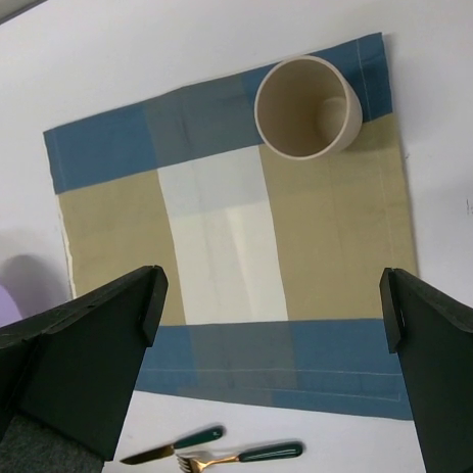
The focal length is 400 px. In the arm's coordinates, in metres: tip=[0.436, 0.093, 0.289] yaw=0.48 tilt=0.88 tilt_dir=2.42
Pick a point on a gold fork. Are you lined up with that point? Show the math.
Gold fork: at (288, 450)
Going straight down, the gripper lands at: (390, 228)
Gap right in the picture ≈ -0.108 m
Gap up in the picture ≈ -0.258 m
Picture right, in the arm's axes = (cos(yaw), sin(yaw)) = (cos(0.48), sin(0.48)) = (0.887, 0.462)
Picture up, in the arm's axes = (-sin(yaw), cos(yaw)) = (-0.462, 0.887)
Move = gap right · picture right + gap up · picture up = -0.108 · (0.887, 0.462) + (-0.258) · (-0.462, 0.887) = (0.023, -0.279) m
New position = tip + move = (0.436, 0.093) + (0.023, -0.279) = (0.459, -0.186) m
Length of the move = √(0.023² + (-0.279)²) = 0.280 m
Lined up (within 0.02 m)? 0.280 ≥ 0.02, so no
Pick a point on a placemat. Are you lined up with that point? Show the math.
Placemat: at (274, 247)
Going straight down, the gripper lands at: (390, 228)
Gap right in the picture ≈ -0.124 m
Gap up in the picture ≈ -0.026 m
Picture right, in the arm's axes = (cos(yaw), sin(yaw)) = (cos(0.48), sin(0.48)) = (0.887, 0.462)
Picture up, in the arm's axes = (-sin(yaw), cos(yaw)) = (-0.462, 0.887)
Move = gap right · picture right + gap up · picture up = -0.124 · (0.887, 0.462) + (-0.026) · (-0.462, 0.887) = (-0.098, -0.080) m
New position = tip + move = (0.436, 0.093) + (-0.098, -0.080) = (0.338, 0.013) m
Length of the move = √((-0.098)² + (-0.080)²) = 0.127 m
Lined up (within 0.02 m)? 0.127 ≥ 0.02, so no
